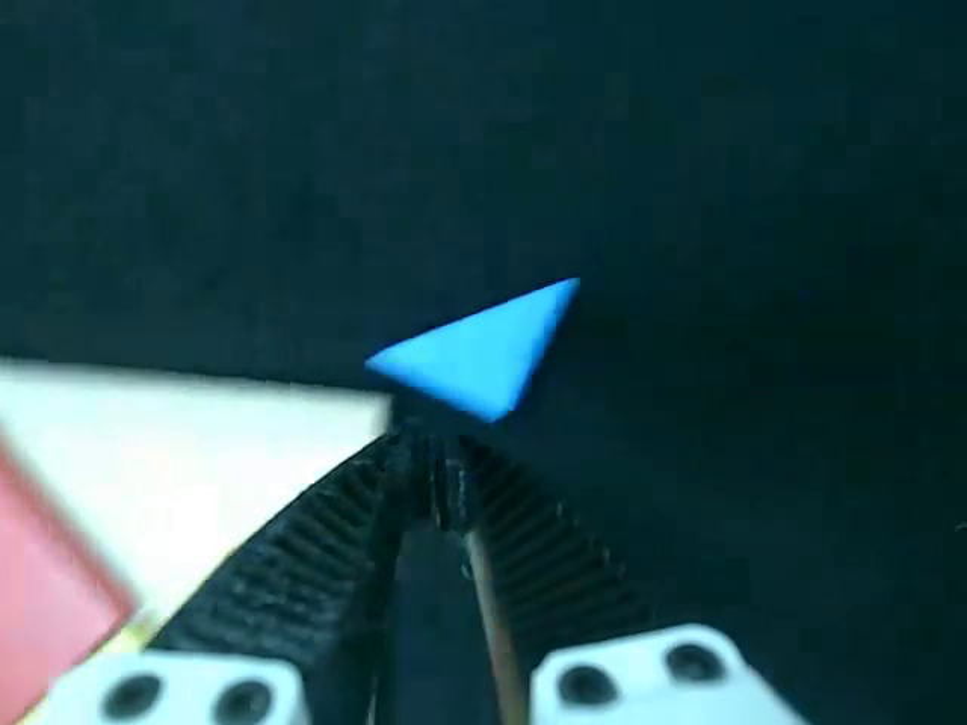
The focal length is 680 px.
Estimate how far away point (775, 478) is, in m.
0.16
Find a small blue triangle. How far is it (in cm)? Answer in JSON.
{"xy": [475, 349], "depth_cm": 16.2}
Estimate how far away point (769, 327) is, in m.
0.16
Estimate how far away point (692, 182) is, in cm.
15.8
